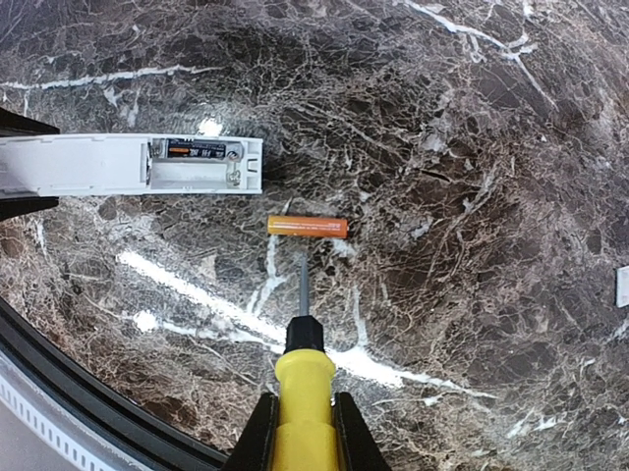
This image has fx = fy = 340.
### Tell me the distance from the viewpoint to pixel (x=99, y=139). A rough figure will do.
about 13cm

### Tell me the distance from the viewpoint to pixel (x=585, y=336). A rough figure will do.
about 17cm

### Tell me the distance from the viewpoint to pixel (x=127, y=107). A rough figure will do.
about 20cm

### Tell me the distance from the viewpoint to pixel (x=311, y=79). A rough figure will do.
about 18cm

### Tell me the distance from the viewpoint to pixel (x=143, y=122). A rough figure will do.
about 20cm

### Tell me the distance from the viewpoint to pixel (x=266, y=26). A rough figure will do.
about 19cm

